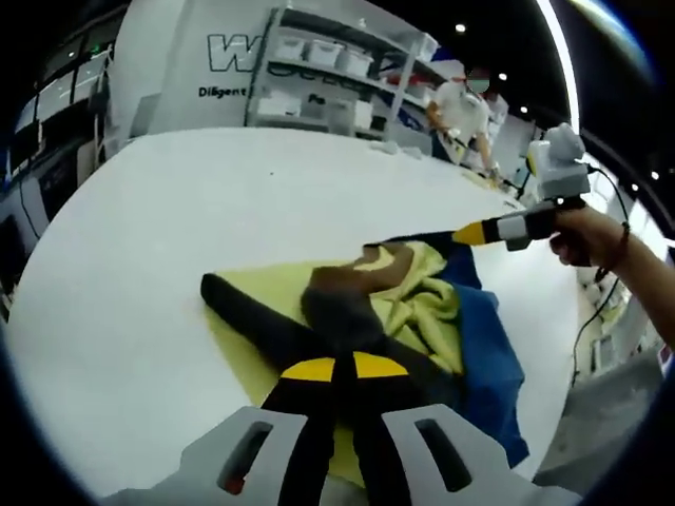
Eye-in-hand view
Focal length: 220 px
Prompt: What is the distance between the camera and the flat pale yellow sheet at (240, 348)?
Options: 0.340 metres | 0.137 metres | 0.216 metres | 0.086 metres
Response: 0.137 metres

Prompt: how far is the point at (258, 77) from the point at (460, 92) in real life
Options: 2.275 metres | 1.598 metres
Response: 1.598 metres

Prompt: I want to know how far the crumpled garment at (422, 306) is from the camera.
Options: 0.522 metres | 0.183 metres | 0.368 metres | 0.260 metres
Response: 0.183 metres

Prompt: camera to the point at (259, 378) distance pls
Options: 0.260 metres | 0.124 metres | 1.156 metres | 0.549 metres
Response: 0.124 metres

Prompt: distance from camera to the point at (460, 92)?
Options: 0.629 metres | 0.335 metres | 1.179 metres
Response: 1.179 metres

